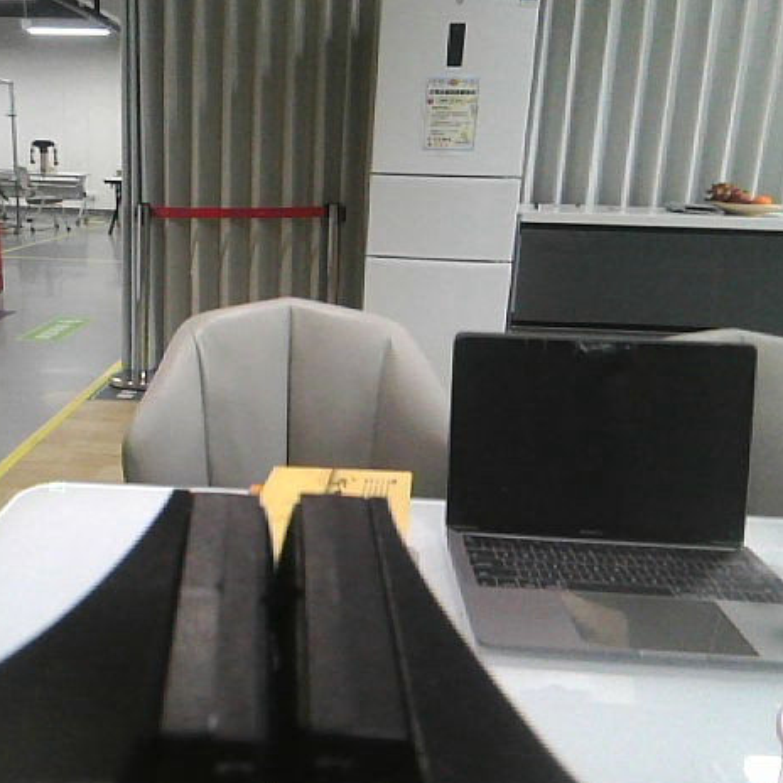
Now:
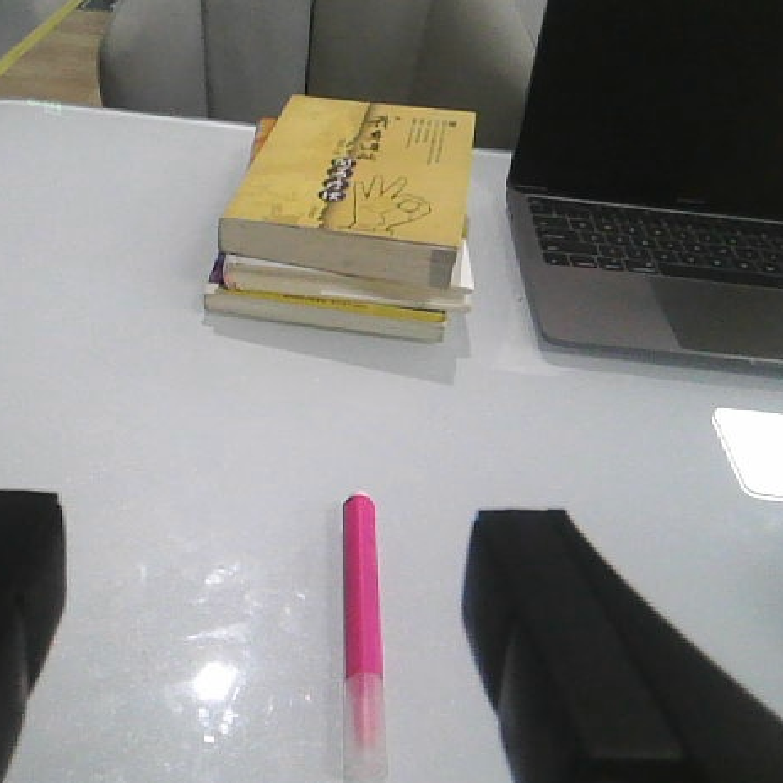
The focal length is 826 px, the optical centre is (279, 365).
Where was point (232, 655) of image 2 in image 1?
out of view
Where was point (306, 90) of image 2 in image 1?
[287, 461]
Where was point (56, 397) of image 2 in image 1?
hidden
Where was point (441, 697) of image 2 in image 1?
out of view
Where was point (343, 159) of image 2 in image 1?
hidden
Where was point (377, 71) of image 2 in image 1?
[342, 443]
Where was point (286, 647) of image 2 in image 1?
out of view
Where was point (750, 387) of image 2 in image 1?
[644, 673]
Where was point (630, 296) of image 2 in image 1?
[545, 607]
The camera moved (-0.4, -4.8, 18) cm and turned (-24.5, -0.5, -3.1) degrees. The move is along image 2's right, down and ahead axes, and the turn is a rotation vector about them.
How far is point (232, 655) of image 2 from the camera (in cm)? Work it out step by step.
Same point in image 1: out of view, so can't triangulate
Depth by eye: about 34.4 cm
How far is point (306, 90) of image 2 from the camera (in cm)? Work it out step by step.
Same point in image 1: (287, 461)
Lens distortion: small
Corrected for the turn = (287, 461) rotated by (24.5, 0.5, 3.1) degrees = (299, 99)
Shift in y = 99 - 90 = 9 px, too small to triangulate
Depth by eye: about 103.1 cm
